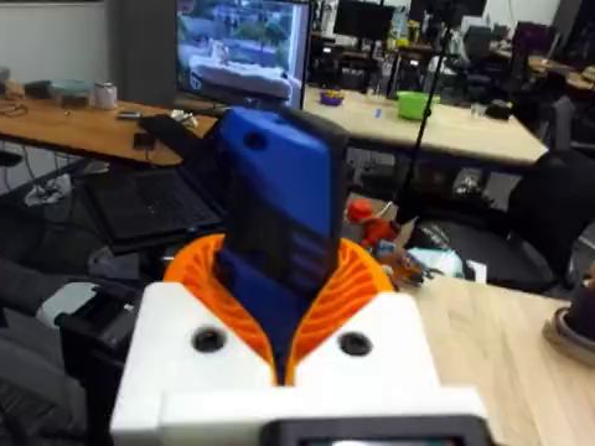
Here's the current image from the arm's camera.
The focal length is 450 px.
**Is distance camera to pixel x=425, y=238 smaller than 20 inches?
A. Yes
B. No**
B

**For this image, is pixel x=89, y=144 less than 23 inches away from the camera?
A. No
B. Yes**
A

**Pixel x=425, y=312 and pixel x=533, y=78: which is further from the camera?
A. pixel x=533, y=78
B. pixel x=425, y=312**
A

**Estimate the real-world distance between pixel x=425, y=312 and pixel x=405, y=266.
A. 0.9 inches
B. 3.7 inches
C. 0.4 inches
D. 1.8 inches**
B

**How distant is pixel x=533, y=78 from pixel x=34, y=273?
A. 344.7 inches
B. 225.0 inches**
B

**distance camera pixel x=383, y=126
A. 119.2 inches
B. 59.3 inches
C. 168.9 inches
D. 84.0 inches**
D

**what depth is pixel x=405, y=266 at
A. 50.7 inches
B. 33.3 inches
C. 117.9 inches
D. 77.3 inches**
B

